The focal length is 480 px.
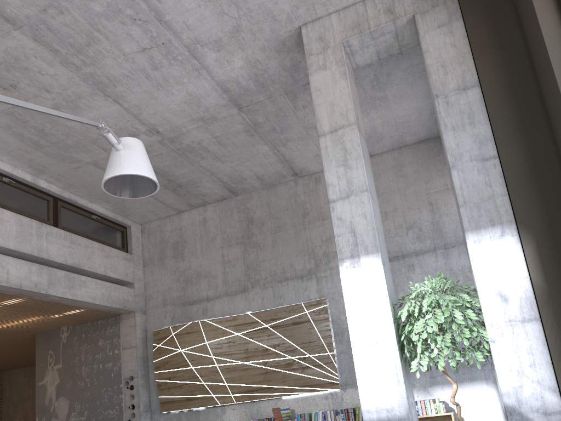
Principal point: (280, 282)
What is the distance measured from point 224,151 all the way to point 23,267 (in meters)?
3.44

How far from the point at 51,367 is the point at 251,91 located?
6.91 metres

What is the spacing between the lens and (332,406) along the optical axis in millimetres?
7735

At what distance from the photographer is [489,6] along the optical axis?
4447mm

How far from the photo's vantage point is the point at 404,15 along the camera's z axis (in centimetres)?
476

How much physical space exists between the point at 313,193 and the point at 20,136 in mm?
4611

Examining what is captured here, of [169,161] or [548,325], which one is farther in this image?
[169,161]

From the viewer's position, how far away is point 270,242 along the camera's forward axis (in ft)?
28.5

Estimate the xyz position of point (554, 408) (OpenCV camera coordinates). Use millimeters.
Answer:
(2097, 959, 3682)

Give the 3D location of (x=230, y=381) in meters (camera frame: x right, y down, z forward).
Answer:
(-0.86, 1.72, 8.35)

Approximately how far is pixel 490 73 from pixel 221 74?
120 inches

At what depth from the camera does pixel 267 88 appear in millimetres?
6161

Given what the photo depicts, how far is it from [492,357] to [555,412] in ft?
2.01

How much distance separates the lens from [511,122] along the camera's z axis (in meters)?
4.18

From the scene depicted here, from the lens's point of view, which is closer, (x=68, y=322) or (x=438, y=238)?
(x=438, y=238)

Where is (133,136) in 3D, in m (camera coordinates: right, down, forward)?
(-2.09, -2.08, 6.83)

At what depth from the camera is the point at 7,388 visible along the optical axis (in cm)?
1486

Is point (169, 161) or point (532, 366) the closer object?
point (532, 366)

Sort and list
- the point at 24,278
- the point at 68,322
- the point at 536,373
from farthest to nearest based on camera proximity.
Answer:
the point at 68,322
the point at 24,278
the point at 536,373

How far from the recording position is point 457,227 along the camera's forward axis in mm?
7516

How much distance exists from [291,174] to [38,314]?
510 cm

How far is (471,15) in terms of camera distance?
177 inches

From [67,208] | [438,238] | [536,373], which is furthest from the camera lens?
[67,208]
